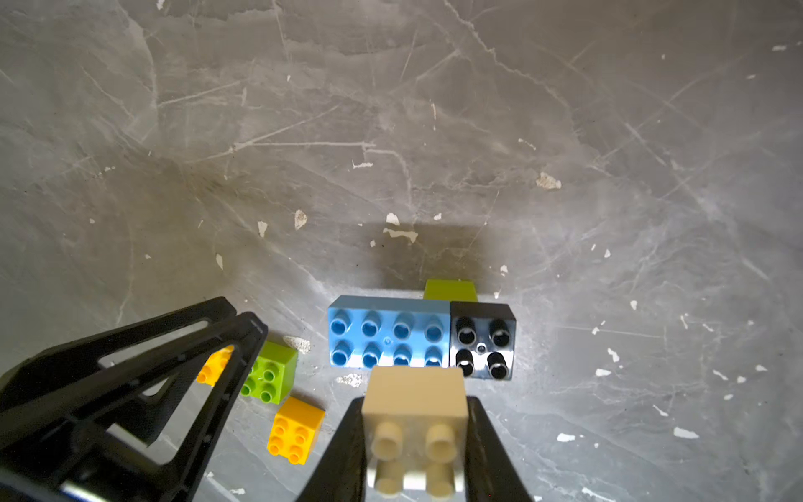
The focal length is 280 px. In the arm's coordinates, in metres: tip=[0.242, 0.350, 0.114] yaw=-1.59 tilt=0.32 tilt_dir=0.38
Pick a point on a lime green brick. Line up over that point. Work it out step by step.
Lime green brick: pixel (269, 382)
Where the gripper would land: (412, 413)
Gap right in the picture ≈ -0.116 m
Gap up in the picture ≈ -0.056 m, after correcting for the viewing angle (in raw pixels, the point is above the landing spot)
Picture right, in the arm's axes = (cos(yaw), sin(yaw)) = (cos(-1.59), sin(-1.59)) = (-0.019, -1.000)
Picture up, in the arm's axes = (-sin(yaw), cos(yaw)) = (1.000, -0.019)
Move = gap right * picture right + gap up * picture up = -0.116 * (-0.019, -1.000) + (-0.056) * (1.000, -0.019) = (-0.054, 0.117) m
Target = tip + move = (0.242, 0.350) + (-0.054, 0.117) = (0.188, 0.467) m
Distance to move = sqrt((-0.054)^2 + 0.117^2) = 0.129 m
Lined up before the move (within 0.02 m)? 0.129 >= 0.02, so no
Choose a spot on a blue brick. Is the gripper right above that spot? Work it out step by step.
Blue brick: pixel (386, 331)
Where the gripper would land: (412, 413)
Gap right in the picture ≈ -0.019 m
Gap up in the picture ≈ 0.006 m
Picture right, in the arm's axes = (cos(yaw), sin(yaw)) = (cos(-1.59), sin(-1.59)) = (-0.019, -1.000)
Picture up, in the arm's axes = (-sin(yaw), cos(yaw)) = (1.000, -0.019)
Move = gap right * picture right + gap up * picture up = -0.019 * (-0.019, -1.000) + 0.006 * (1.000, -0.019) = (0.006, 0.019) m
Target = tip + move = (0.242, 0.350) + (0.006, 0.019) = (0.248, 0.369) m
Distance to move = sqrt(0.006^2 + 0.019^2) = 0.01992 m
Lined up (within 0.02 m)? 0.01992 < 0.02, so yes
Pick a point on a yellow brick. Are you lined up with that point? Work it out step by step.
Yellow brick: pixel (299, 419)
Where the gripper would land: (412, 413)
Gap right in the picture ≈ -0.096 m
Gap up in the picture ≈ -0.085 m
Picture right, in the arm's axes = (cos(yaw), sin(yaw)) = (cos(-1.59), sin(-1.59)) = (-0.019, -1.000)
Picture up, in the arm's axes = (-sin(yaw), cos(yaw)) = (1.000, -0.019)
Move = gap right * picture right + gap up * picture up = -0.096 * (-0.019, -1.000) + (-0.085) * (1.000, -0.019) = (-0.083, 0.098) m
Target = tip + move = (0.242, 0.350) + (-0.083, 0.098) = (0.159, 0.448) m
Distance to move = sqrt((-0.083)^2 + 0.098^2) = 0.128 m
Lined up (within 0.02 m)? 0.128 >= 0.02, so no
